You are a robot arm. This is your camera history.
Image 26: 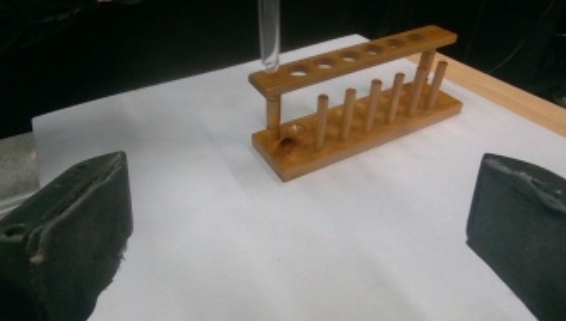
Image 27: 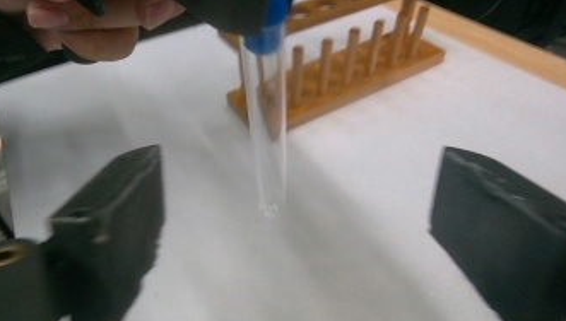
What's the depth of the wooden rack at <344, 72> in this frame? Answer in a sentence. Its depth is about 0.359 m.
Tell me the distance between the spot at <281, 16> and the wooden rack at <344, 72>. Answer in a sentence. It's about 0.260 m.
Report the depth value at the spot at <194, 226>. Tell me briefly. 0.274 m, roughly.
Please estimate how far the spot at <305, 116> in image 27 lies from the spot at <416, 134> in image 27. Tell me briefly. roughly 0.101 m
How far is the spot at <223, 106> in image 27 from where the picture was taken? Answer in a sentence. The spot at <223, 106> in image 27 sits about 0.374 m away.
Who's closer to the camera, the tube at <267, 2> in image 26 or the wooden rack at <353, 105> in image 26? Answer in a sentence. The tube sits closer.
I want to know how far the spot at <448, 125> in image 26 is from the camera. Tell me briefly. Estimated at 0.427 m.
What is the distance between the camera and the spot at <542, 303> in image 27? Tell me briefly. Close to 0.068 m.
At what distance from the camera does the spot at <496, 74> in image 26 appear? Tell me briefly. 1.455 m.
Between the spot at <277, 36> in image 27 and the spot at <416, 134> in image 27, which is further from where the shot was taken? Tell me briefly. the spot at <416, 134> in image 27
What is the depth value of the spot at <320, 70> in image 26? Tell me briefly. Estimated at 0.348 m.
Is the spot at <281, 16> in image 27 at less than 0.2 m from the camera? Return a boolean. True
